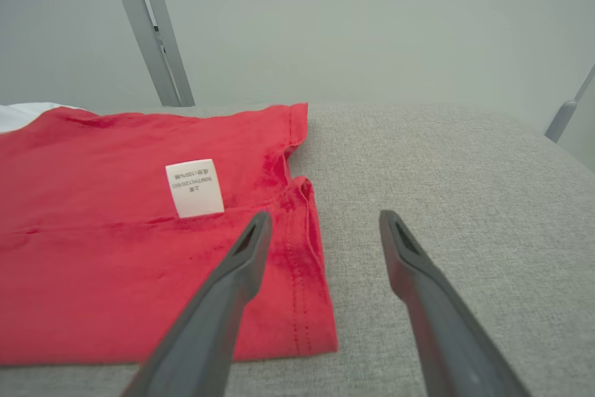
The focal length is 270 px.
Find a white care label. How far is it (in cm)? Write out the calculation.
Position in the image: (191, 175)
Edge pixels: (189, 161), (200, 215)
Apparent size = √((200 − 189)² + (215 − 161)²) = 55 px
Actual size ≈ 3.4 cm
Depth = focal length × actual size ÷ apparent size = 270 × 3.4 ÷ 55 = 16.7 cm
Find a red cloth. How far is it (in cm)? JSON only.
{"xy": [88, 265], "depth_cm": 14.6}
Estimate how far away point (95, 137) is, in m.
0.25
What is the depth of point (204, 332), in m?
0.06
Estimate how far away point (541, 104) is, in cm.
67.8
